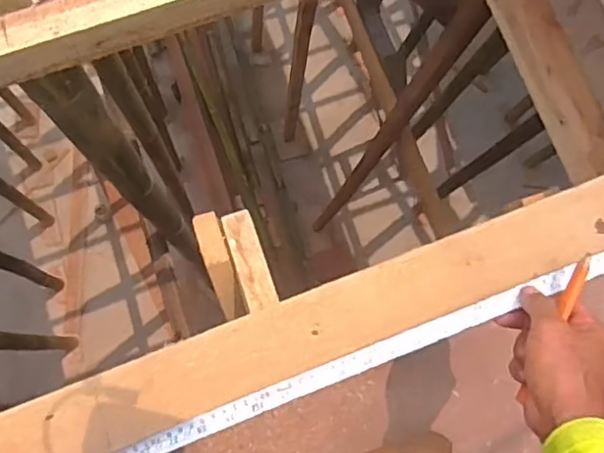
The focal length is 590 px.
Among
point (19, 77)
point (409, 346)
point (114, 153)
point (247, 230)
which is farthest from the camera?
point (114, 153)

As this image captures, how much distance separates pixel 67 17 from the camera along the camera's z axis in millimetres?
580

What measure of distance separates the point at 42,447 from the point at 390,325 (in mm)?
322

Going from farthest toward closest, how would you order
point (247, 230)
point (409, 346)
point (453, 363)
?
1. point (247, 230)
2. point (453, 363)
3. point (409, 346)

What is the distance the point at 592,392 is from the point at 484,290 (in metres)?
0.133

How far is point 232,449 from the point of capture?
2.286 feet

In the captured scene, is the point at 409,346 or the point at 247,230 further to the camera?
the point at 247,230

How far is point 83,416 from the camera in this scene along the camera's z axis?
0.514m

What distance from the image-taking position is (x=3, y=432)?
1.649 ft

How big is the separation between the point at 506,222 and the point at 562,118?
387 mm

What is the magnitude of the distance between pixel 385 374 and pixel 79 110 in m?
0.519

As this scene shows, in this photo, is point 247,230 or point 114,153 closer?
point 247,230

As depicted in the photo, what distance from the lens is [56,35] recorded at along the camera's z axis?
0.574m

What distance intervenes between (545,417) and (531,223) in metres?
0.187

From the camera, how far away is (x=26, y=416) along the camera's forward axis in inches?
19.97

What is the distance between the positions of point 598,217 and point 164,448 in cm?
45.7

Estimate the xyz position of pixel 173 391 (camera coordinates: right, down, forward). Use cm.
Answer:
(-11.6, 14.5, 52.7)

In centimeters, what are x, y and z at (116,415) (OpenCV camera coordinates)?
(-16.4, 16.3, 51.3)

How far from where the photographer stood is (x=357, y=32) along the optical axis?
7.443 feet

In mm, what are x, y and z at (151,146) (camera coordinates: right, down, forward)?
(-552, -294, 2070)

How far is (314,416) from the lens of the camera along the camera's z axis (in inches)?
28.10

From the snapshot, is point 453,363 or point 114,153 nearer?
point 453,363

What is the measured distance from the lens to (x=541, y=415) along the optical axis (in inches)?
18.56
